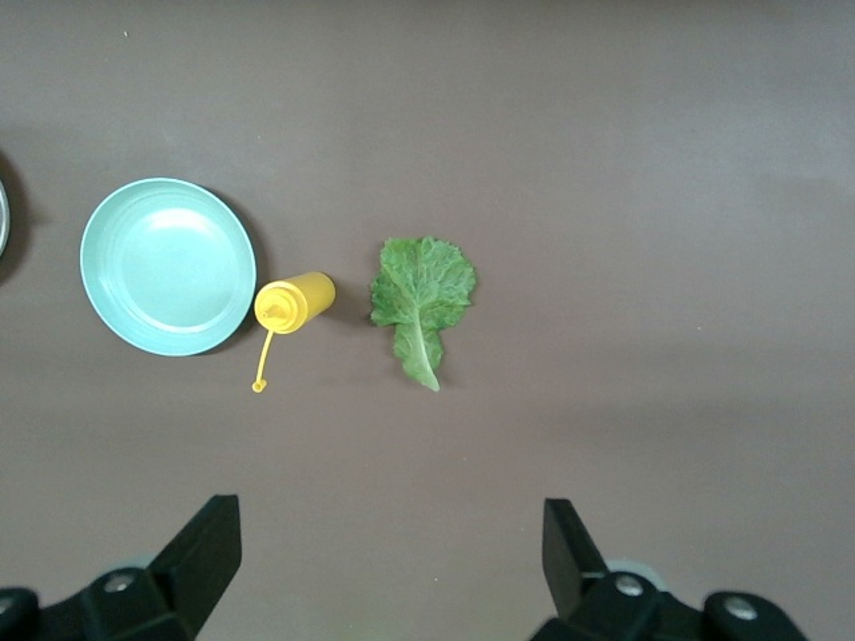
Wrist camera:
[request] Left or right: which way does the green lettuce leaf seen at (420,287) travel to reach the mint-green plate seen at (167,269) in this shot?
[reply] left
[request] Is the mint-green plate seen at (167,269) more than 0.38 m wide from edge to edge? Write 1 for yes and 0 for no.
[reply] 0
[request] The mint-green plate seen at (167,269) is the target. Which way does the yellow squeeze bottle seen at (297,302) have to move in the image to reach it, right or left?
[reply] left
